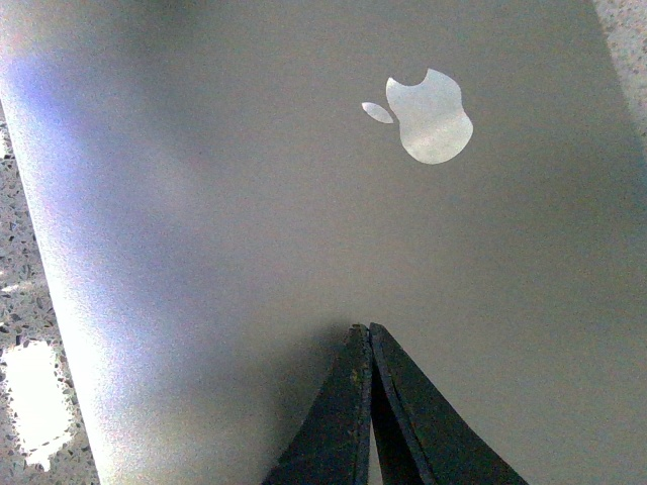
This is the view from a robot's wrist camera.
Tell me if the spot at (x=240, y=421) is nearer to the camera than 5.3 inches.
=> yep
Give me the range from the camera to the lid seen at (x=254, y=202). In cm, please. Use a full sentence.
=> The camera is separated from the lid seen at (x=254, y=202) by 10.3 centimeters.
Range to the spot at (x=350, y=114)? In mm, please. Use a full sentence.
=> The distance from the camera to the spot at (x=350, y=114) is 117 millimeters.
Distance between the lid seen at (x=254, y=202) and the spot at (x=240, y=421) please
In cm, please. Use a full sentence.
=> As the crow flies, the lid seen at (x=254, y=202) to the spot at (x=240, y=421) is 5.3 centimeters.
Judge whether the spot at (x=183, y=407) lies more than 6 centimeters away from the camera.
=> yep
